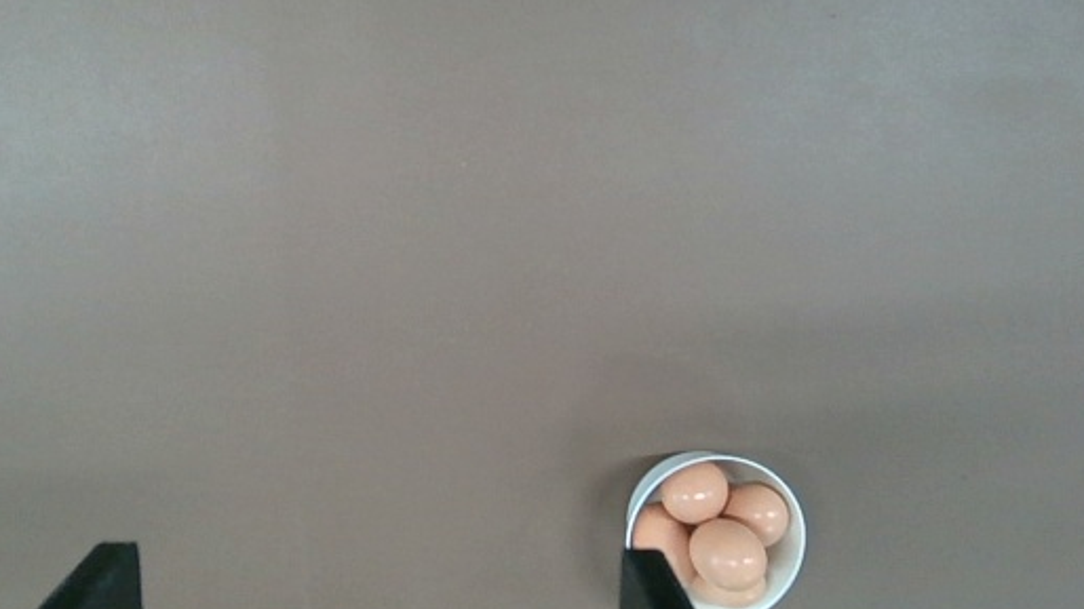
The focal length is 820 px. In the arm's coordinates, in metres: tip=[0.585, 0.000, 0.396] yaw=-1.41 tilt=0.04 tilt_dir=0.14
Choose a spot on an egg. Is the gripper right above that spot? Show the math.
Egg: at (697, 487)
Where the gripper would land: (420, 312)
Offset right in the image ~ 0.178 m
Offset up in the image ~ -0.113 m
Image right, in the arm's axes = (cos(yaw), sin(yaw)) = (cos(-1.41), sin(-1.41)) = (0.160, -0.987)
Image up, in the arm's axes = (-sin(yaw), cos(yaw)) = (0.987, 0.160)
Move = offset right * image right + offset up * image up = 0.178 * (0.160, -0.987) + (-0.113) * (0.987, 0.160) = (-0.083, -0.194) m
Goal = tip + move = (0.585, 0.000) + (-0.083, -0.194) = (0.502, -0.194) m
Length of the move = sqrt((-0.083)**2 + (-0.194)**2) = 0.211 m
Lined up (within 0.02 m)? 0.211 >= 0.02, so no
